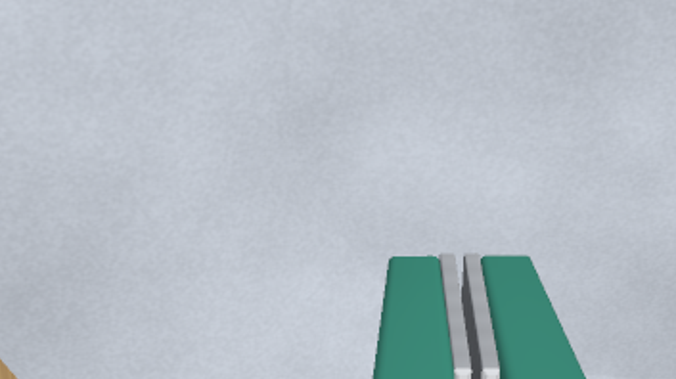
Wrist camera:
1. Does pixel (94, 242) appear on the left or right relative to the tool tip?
Left, that's it.
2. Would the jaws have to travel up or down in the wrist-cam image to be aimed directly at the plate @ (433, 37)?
The answer is up.
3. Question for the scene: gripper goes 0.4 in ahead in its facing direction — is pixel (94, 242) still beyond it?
Yes.
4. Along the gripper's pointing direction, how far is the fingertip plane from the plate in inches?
The plate is 1 in ahead.
